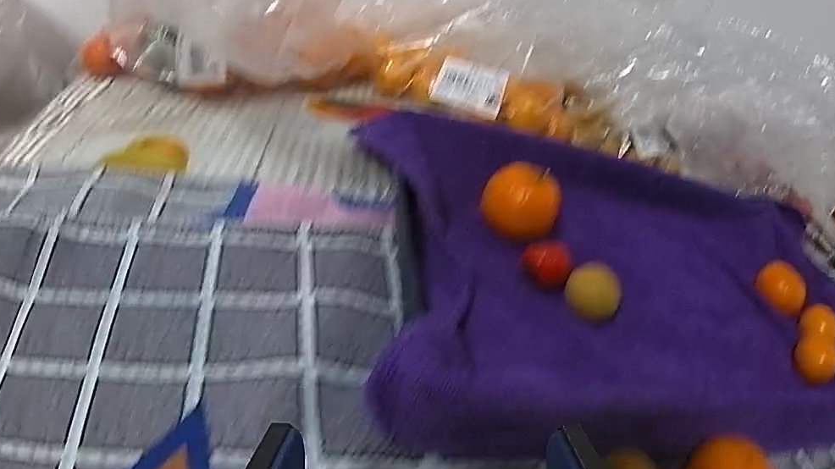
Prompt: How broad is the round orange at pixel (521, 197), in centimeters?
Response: 4.2cm

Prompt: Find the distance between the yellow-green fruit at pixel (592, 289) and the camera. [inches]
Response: 9.4in

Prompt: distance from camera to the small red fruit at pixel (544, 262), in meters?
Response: 0.244m

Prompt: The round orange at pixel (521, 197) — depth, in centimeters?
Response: 26.1cm

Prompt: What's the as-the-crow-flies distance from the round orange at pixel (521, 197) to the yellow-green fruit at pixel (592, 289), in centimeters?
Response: 6.1cm

